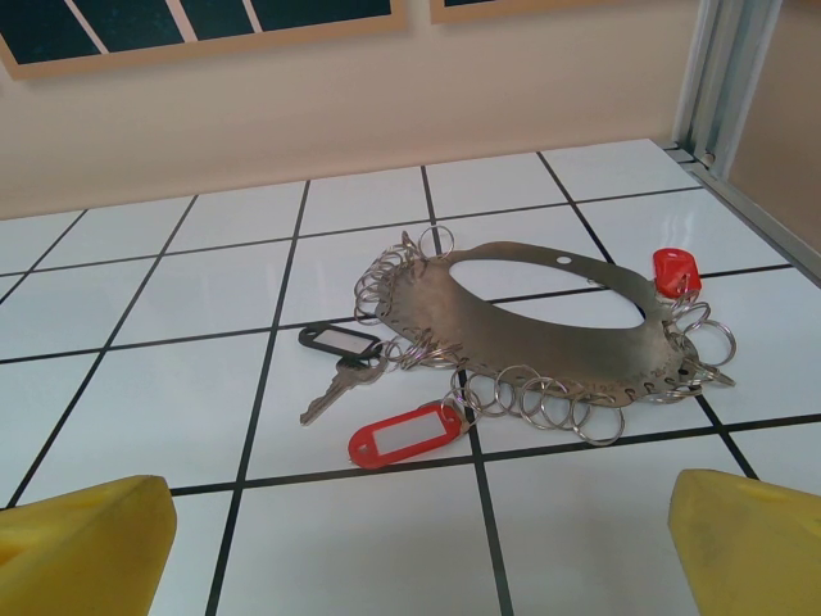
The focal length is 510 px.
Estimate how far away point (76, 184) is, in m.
0.47
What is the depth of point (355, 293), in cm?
30.5
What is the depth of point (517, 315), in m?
0.27
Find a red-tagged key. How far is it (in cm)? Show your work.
Location: (400, 436)
Edge pixels: (350, 455), (460, 415)
Size in the image = sqrt((460 - 350)^2 + (455 - 415)^2) = 117 px
Real size: about 5.1 cm
Distance from the camera = focal length * real size / size in the image = 510 * 5.1 / 117 = 22.2 cm
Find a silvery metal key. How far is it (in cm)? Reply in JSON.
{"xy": [352, 372], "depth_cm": 25.4}
